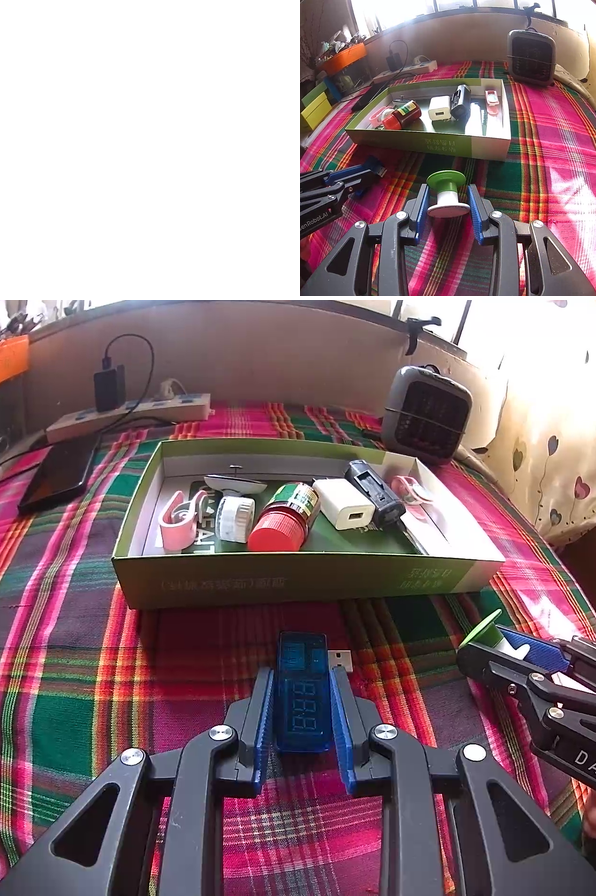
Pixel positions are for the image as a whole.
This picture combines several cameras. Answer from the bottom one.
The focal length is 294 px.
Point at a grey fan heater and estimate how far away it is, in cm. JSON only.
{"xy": [426, 411], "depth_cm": 30.2}
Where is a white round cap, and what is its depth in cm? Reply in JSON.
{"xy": [236, 516], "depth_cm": 15.9}
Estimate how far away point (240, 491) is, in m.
0.19
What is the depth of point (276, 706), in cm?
11.4
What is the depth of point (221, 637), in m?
0.14
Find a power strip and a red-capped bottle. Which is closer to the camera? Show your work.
Power strip: at (90, 422), depth ≈ 27.4 cm
Red-capped bottle: at (285, 509), depth ≈ 16.0 cm
Compare the depths: 16.0 < 27.4
Closer to the camera: red-capped bottle
